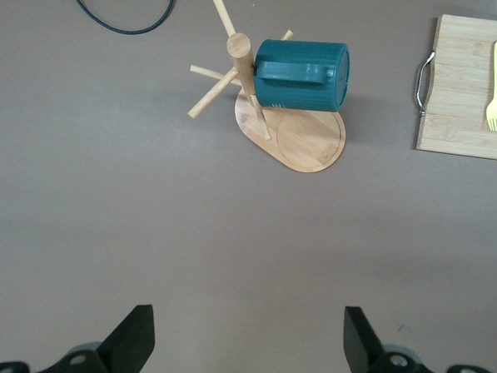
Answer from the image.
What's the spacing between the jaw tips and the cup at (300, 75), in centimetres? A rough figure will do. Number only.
27
